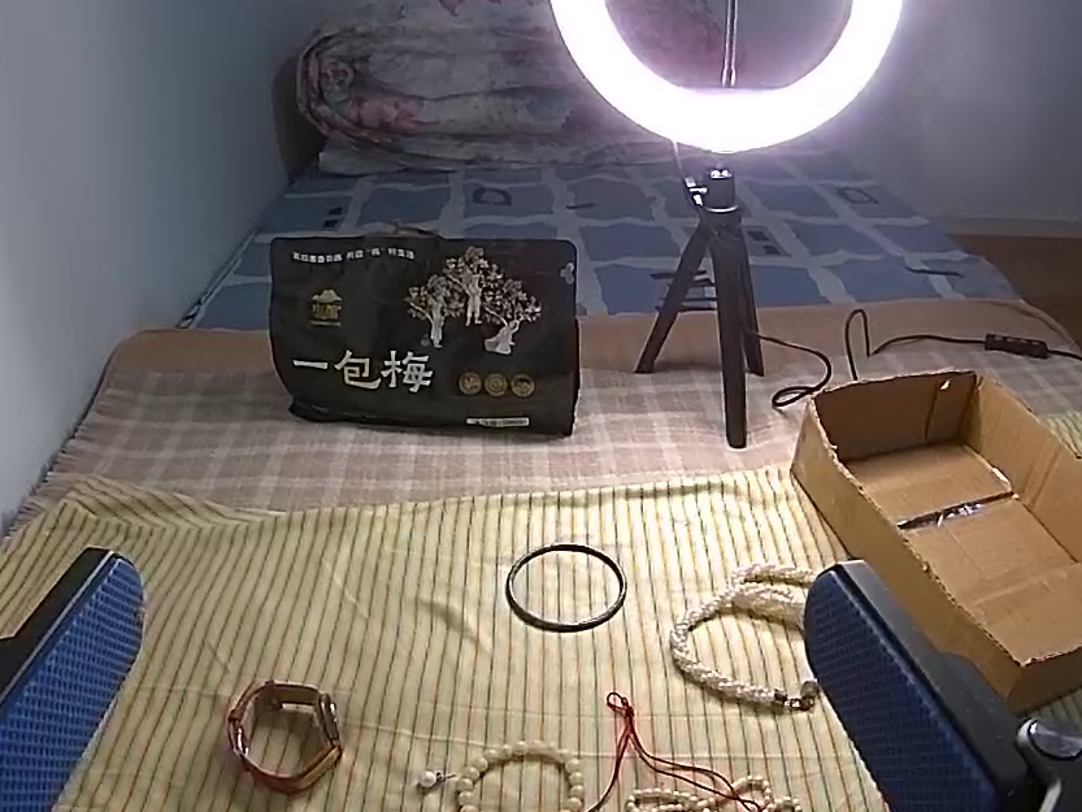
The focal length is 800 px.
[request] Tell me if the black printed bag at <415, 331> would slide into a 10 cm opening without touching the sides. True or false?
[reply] False
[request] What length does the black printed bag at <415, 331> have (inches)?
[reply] Approximately 9.4 in
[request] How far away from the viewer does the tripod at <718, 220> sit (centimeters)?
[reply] Approximately 57.1 cm
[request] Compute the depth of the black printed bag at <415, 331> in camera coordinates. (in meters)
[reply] Approximately 0.600 m
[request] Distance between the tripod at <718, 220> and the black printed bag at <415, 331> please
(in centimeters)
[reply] Approximately 24.2 cm
